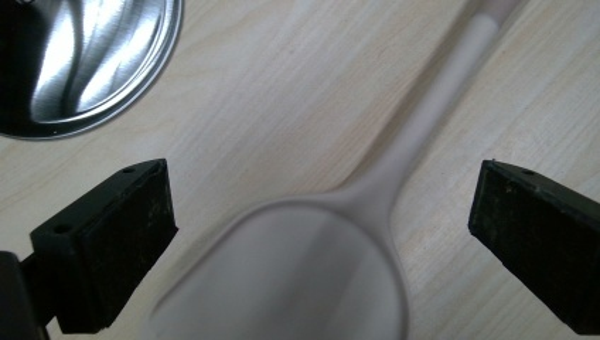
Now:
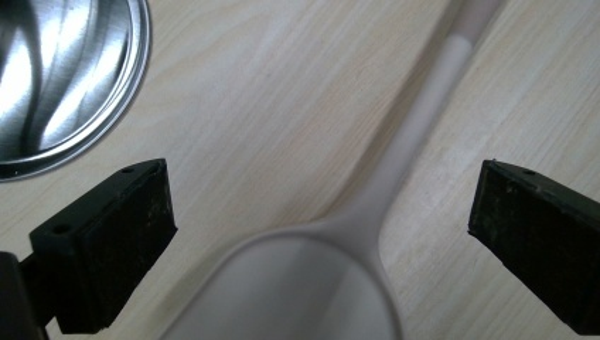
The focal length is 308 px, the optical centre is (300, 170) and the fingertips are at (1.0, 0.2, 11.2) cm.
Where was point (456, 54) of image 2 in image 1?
[481, 34]
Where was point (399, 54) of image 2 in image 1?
[423, 34]
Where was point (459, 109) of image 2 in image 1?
[481, 92]
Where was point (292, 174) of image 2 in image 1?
[309, 147]
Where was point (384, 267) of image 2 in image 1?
[394, 243]
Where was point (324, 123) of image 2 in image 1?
[343, 100]
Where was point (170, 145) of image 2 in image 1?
[194, 114]
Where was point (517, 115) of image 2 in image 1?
[543, 100]
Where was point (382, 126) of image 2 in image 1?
[401, 105]
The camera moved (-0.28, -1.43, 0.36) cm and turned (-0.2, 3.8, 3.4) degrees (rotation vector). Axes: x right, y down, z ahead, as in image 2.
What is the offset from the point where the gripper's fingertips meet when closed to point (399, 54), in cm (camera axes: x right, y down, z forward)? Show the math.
Match in image 1: (423, 34)
Lens distortion: small
Corrected for the turn = (423, 34) rotated by (0.2, -3.8, -3.4) degrees = (392, 30)
Shift in y = 30 - 54 = -24 px
Pixels from centre = 30 - 170 = -140 px
Depth = (focal length · move down - pixels from centre · move ahead) / shift = (308 · (-1.43) - (-140) · 0.36) / (-24) = (-440.44 - (-50.4)) / (-24) = -390.04 / (-24) = 16.3 cm
Right of the camera = (x - centre x) · depth / focal length = (399 - 300) · 16.3 / 308 = 5.2 cm
Down from the camera = (y - centre y) · depth / focal length = (54 - 170) · 16.3 / 308 = -6.1 cm
From the fingertips = (right, down, depth) - fingertips = (5.2, -6.1, 16.3) - (1.0, 0.2, 11.2) = (4.2, -6.3, 5.1) cm
Between the fingers? no
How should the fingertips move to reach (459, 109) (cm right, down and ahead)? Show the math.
Match in image 1: (481, 92)
Lens distortion: small
Corrected for the turn = (481, 92) rotated by (0.2, -3.8, -3.4) degrees = (450, 84)
Shift in y = 84 - 109 = -25 px
Pixels from centre = 84 - 170 = -86 px
Depth = (focal length · move down - pixels from centre · move ahead) / shift = (308 · (-1.43) - (-86) · 0.36) / (-25) = (-440.44 - (-30.96)) / (-25) = -409.48 / (-25) = 16.4 cm
Right of the camera = (x - centre x) · depth / focal length = (459 - 300) · 16.4 / 308 = 8.5 cm
Down from the camera = (y - centre y) · depth / focal length = (109 - 170) · 16.4 / 308 = -3.2 cm
From the fingertips = (right, down, depth) - fingertips = (8.5, -3.2, 16.4) - (1.0, 0.2, 11.2) = (7.5, -3.4, 5.2) cm
Between the fingers? no
